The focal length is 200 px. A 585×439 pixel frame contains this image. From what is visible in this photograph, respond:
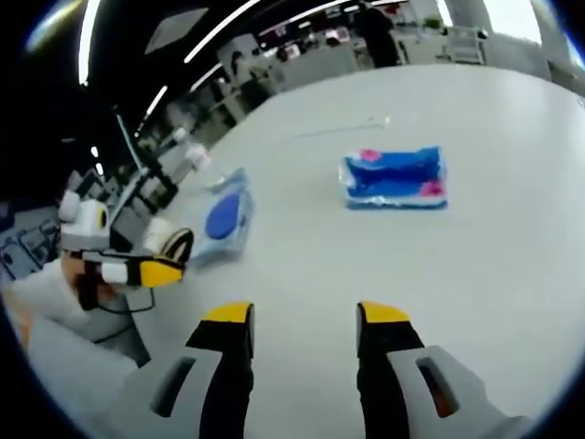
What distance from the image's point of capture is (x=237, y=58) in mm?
2619

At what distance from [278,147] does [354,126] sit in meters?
0.189

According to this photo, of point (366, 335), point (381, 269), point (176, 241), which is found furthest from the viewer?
point (176, 241)

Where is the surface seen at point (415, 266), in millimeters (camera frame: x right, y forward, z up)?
(116, 162, -45)

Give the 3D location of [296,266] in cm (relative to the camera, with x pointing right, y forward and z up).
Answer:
(0.5, 22.9, -5.4)

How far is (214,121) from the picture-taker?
13.716 feet

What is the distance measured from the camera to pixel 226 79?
3.483m

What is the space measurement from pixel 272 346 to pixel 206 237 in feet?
0.808

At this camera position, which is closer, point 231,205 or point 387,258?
point 387,258

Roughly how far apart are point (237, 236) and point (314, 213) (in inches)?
4.60

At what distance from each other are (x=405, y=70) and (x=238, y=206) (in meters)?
0.771

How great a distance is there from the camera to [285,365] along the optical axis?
15.7 centimetres

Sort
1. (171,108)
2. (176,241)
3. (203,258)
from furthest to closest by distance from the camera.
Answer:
(171,108) > (176,241) > (203,258)

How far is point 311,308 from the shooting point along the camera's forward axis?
188mm

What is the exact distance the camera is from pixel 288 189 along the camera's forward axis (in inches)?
13.12

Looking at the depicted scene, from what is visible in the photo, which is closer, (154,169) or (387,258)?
(387,258)

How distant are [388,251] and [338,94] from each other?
23.20 inches

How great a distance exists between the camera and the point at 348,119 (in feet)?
1.346

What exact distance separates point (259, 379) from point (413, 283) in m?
0.177

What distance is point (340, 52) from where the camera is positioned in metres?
0.750

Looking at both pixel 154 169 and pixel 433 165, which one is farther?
pixel 154 169

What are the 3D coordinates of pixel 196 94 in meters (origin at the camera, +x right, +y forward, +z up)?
(-2.332, 3.766, 2.960)

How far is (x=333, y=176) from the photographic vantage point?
11.85 inches
